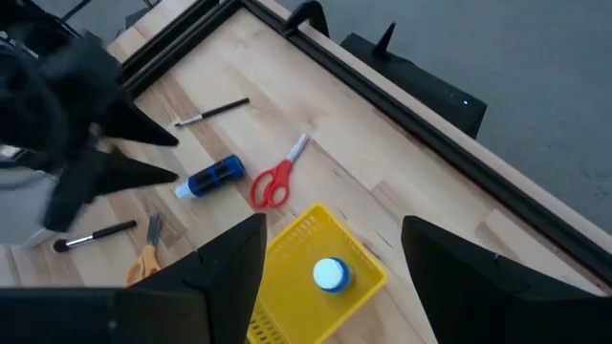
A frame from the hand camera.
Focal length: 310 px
1. If a lamp at the camera lit two equally pale objects, which would get less light, the white cap located at (328,271) or the orange scissors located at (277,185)?
the orange scissors
2. Using a heat-style depth colormap where near is light and far is dark, would the white cap located at (328,271) or the orange scissors be the darker patch? Answer the orange scissors or the white cap located at (328,271).
the orange scissors
